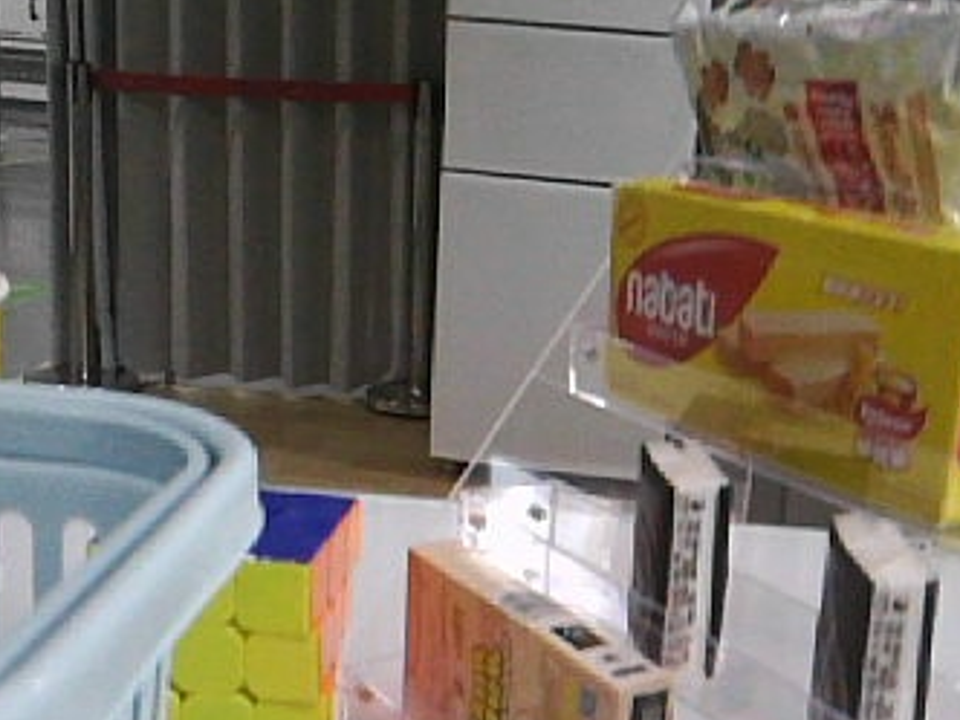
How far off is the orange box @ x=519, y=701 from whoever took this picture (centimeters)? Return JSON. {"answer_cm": 53.1}
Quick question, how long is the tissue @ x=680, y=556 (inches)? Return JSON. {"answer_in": 3.2}
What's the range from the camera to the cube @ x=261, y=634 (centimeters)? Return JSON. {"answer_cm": 56.3}
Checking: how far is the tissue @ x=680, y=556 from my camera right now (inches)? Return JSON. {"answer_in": 19.6}
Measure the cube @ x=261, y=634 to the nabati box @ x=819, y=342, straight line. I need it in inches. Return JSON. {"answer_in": 9.6}
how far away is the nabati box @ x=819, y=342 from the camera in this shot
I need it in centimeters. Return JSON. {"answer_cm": 50.3}
